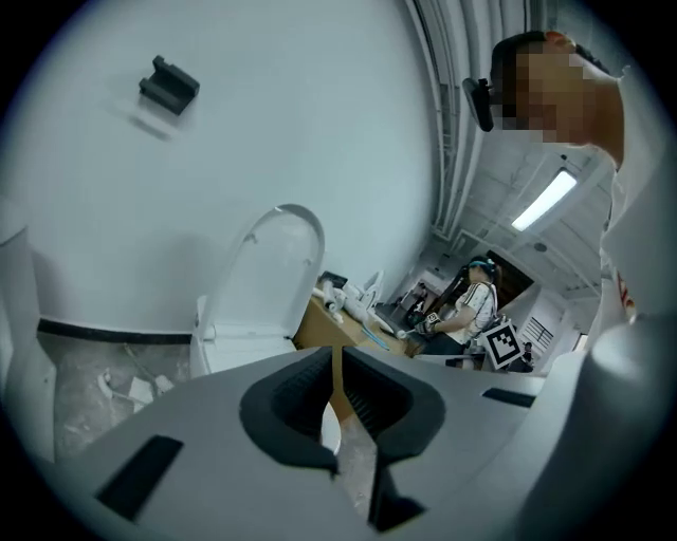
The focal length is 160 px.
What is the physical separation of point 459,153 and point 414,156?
1.863 feet

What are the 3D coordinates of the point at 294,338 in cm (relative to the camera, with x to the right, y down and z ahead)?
(-20.5, 32.4, 71.1)

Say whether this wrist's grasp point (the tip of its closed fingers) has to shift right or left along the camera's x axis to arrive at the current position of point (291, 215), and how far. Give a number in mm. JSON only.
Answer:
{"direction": "left", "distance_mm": 167}

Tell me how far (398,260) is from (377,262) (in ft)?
2.63

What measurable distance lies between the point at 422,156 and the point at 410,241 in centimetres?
135.7

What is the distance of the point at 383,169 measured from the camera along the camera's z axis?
1.02m

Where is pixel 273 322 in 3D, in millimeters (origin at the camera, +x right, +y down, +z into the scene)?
(-272, 221, 632)

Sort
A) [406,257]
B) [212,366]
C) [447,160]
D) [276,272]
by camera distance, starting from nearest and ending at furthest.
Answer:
1. [212,366]
2. [276,272]
3. [447,160]
4. [406,257]

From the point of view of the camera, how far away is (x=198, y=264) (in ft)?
1.78

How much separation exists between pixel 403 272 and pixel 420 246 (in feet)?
2.21

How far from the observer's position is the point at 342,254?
1.24m

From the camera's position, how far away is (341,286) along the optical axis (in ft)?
3.81

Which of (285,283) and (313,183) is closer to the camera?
(285,283)

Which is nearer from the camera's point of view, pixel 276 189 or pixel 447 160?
pixel 276 189

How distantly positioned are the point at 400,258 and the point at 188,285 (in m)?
2.59

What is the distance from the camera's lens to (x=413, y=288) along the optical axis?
16.612 feet

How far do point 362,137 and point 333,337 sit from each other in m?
1.05

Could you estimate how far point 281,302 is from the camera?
2.069 feet

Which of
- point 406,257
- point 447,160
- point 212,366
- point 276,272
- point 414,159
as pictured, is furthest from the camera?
point 406,257

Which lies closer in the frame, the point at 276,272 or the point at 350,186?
the point at 276,272

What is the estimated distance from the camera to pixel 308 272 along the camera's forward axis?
2.182 feet

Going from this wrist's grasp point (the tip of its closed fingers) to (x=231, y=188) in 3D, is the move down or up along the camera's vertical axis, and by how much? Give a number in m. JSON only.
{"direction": "up", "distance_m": 0.360}

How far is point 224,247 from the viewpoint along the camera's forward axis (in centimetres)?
59.9

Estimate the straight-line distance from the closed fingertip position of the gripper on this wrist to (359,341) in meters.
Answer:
0.59

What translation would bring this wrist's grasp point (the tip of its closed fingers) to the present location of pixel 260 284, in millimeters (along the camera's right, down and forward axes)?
(-278, -4, 417)

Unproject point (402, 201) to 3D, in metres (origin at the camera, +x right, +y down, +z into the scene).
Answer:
(0.660, -0.712, 1.486)

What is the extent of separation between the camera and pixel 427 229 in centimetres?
288.6
